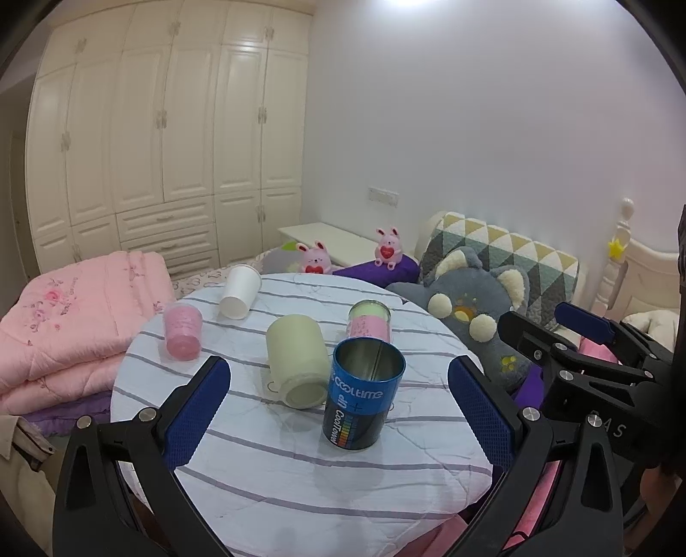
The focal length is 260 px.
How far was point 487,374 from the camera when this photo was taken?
2.343 ft

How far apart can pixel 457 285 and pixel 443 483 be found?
767 mm

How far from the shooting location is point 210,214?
1.795m

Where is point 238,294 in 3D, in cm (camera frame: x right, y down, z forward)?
(-16.5, 2.2, 42.0)

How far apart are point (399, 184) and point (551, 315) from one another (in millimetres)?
1048

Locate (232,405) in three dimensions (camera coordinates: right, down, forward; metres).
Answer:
(-0.126, 0.149, 0.277)

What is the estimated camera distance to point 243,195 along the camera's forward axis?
1.908m

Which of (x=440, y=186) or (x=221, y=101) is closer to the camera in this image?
(x=440, y=186)

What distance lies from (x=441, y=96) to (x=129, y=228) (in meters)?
2.104

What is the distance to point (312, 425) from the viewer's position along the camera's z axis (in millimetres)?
263

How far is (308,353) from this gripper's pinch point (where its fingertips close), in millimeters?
169

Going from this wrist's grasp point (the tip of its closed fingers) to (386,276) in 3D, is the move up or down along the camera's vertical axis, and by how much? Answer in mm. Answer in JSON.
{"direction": "up", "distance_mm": 56}

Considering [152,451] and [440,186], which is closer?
[152,451]

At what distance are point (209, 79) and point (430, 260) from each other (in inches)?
75.43

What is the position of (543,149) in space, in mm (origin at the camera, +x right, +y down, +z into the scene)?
(838, -536, 723)

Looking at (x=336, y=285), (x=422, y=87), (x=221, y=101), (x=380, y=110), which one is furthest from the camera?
(x=221, y=101)

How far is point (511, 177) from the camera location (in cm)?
88.6

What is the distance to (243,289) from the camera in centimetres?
43.8

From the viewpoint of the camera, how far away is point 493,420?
0.218 ft

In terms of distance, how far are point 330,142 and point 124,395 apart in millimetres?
1932

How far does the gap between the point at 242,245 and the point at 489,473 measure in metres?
2.155

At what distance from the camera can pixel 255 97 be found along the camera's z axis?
5.236ft

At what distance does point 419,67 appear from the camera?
102.2cm

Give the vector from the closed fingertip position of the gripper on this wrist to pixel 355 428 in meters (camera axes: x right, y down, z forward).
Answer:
(0.017, 0.102, 0.089)

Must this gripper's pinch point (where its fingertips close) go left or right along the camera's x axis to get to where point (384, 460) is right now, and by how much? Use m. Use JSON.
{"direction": "right", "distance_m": 0.049}

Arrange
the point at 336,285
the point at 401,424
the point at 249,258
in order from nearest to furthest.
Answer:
1. the point at 401,424
2. the point at 336,285
3. the point at 249,258

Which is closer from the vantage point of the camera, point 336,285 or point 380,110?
point 336,285
